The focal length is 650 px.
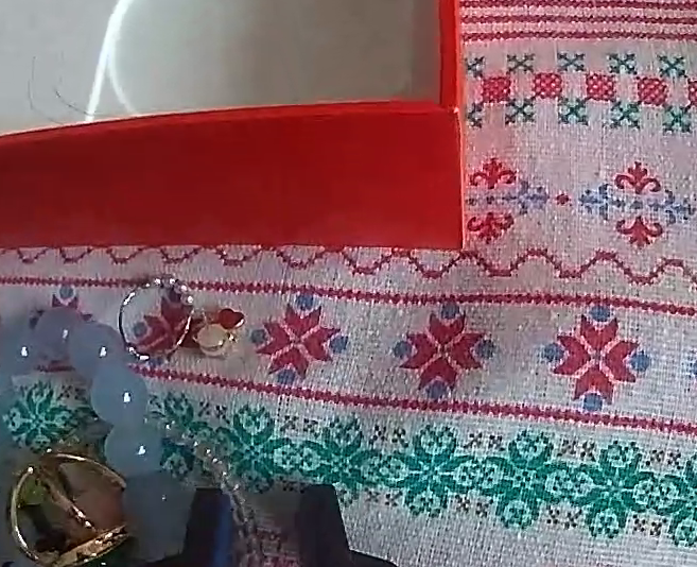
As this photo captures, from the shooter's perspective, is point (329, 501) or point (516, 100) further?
point (516, 100)

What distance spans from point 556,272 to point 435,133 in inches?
2.03

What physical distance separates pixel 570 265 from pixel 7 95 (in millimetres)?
117

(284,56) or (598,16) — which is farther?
(598,16)

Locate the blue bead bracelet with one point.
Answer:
[74, 381]

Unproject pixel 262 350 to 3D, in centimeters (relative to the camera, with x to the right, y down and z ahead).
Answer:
(-1.7, 1.3, 12.6)

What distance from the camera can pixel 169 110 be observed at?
10.9 cm

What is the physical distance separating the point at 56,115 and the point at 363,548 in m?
0.10

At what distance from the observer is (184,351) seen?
0.13 meters

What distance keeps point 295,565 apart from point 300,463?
20 mm

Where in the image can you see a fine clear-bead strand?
[244,530]

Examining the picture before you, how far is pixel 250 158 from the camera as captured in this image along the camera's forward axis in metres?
0.09

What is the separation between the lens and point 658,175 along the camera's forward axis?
0.12 m

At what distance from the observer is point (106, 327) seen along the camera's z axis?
0.13 m

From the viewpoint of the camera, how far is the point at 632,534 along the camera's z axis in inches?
4.22

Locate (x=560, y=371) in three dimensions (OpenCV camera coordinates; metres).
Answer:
(0.039, 0.015, 0.114)

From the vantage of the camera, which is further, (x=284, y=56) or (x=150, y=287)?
(x=150, y=287)

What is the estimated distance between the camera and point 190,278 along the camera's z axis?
13.4 cm

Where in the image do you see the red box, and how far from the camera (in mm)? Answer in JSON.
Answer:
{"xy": [159, 169], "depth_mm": 96}

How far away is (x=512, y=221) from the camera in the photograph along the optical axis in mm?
127
